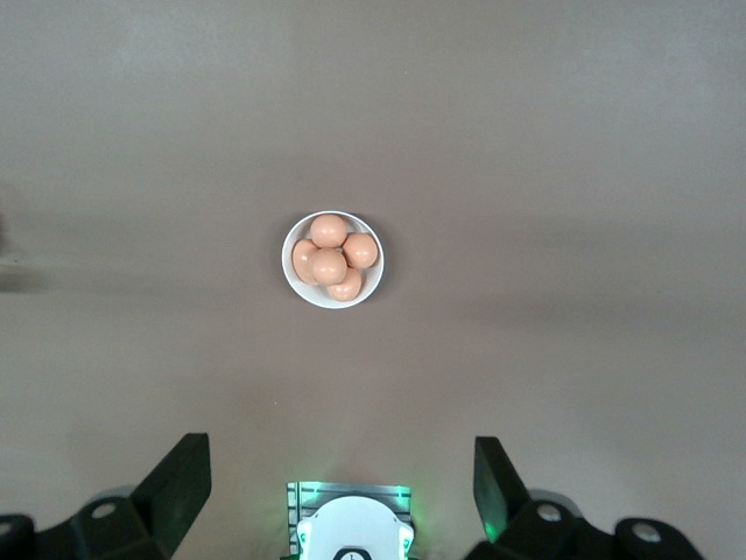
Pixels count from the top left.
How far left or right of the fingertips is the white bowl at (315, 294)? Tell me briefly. 6.0 centimeters left, approximately.
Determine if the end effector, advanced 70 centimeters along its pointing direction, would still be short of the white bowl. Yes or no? no
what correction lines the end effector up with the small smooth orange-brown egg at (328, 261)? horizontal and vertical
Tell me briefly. Roughly 3.8 centimeters left and 4.3 centimeters up.
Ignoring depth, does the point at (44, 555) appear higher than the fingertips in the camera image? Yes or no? No.
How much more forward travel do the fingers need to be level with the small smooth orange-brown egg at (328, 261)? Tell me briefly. Roughly 33.8 centimeters.
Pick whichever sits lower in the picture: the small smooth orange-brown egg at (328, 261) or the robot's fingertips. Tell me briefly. In the picture, the robot's fingertips appear lower than the small smooth orange-brown egg at (328, 261).
